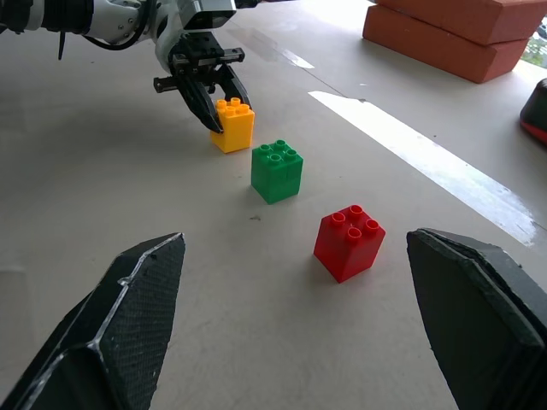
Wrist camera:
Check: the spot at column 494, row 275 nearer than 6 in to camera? Yes
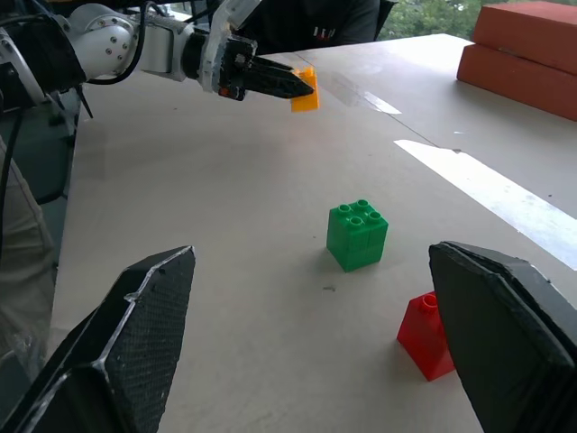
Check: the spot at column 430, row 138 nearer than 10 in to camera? No
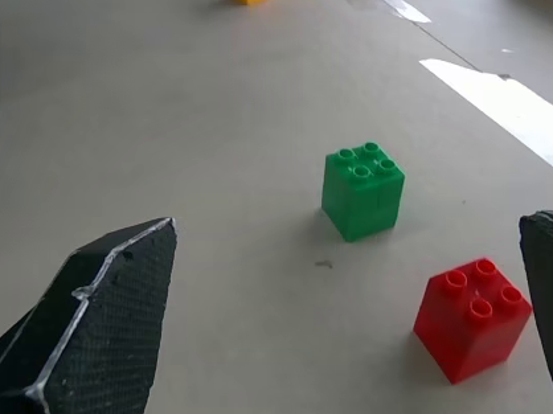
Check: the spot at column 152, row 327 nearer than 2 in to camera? No
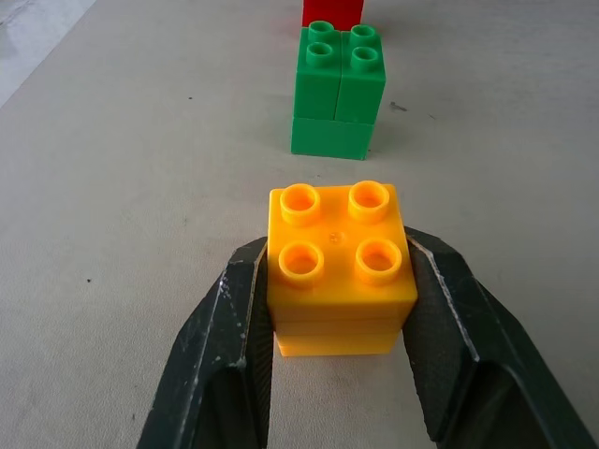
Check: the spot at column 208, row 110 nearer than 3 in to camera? No
